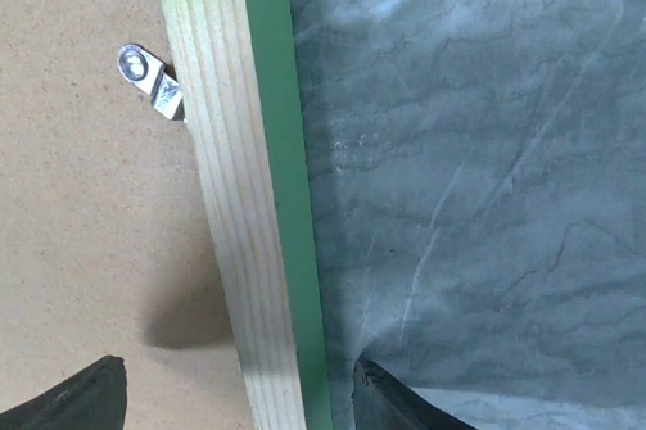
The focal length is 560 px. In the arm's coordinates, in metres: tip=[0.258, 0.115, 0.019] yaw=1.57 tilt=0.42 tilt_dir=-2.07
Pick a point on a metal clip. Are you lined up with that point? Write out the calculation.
Metal clip: pixel (141, 67)
Spot straight below the gripper: (237, 368)
Offset right in the picture ≈ -0.023 m
Offset up in the picture ≈ 0.073 m
Picture right, in the arm's axes = (cos(yaw), sin(yaw)) = (cos(1.57), sin(1.57)) = (0.001, 1.000)
Picture up, in the arm's axes = (-sin(yaw), cos(yaw)) = (-1.000, 0.001)
Move = offset right × picture right + offset up × picture up = -0.023 × (0.001, 1.000) + 0.073 × (-1.000, 0.001) = (-0.073, -0.023) m
Target = tip + move = (0.258, 0.115) + (-0.073, -0.023) = (0.185, 0.092) m
Distance to move = √((-0.073)² + (-0.023)²) = 0.077 m
Lined up (within 0.02 m)? 0.077 ≥ 0.02, so no
